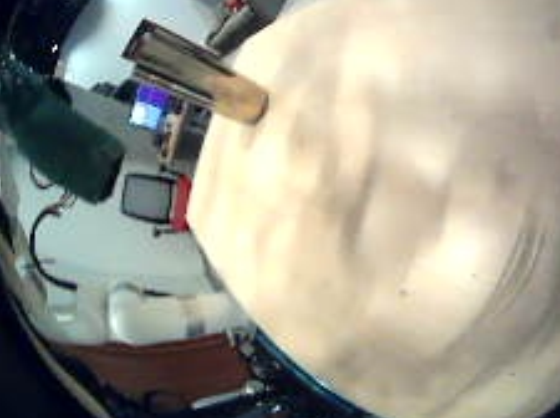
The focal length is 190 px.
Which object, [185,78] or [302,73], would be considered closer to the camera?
[185,78]

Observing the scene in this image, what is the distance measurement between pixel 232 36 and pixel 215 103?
330.0 centimetres

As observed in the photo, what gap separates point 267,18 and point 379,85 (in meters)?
2.836

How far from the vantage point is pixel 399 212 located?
0.178 meters

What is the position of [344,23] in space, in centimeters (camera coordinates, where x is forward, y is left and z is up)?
(22.5, -11.1, 34.8)

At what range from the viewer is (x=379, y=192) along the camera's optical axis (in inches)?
7.68

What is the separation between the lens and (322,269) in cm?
25.2

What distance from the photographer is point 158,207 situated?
170.6 cm

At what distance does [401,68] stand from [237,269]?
0.474 m

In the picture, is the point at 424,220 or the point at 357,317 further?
the point at 357,317

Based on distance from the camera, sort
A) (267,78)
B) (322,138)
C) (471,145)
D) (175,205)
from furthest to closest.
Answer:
1. (175,205)
2. (267,78)
3. (322,138)
4. (471,145)

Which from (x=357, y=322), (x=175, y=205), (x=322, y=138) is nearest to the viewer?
(x=357, y=322)

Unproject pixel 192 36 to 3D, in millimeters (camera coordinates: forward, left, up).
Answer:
(2578, 1985, 3235)

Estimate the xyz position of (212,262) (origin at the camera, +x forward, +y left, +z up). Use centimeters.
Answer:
(51.9, 18.5, -15.1)

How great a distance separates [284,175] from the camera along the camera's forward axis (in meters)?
0.317

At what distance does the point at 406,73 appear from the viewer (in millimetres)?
157

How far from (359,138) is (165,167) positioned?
1798 millimetres

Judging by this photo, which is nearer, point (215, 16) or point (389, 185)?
point (389, 185)

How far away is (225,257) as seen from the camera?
0.463m

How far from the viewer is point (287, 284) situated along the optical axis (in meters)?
0.301

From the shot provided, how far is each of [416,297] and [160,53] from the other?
495 millimetres

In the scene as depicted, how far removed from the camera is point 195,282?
6.373 feet

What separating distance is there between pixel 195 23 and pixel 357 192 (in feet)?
15.147
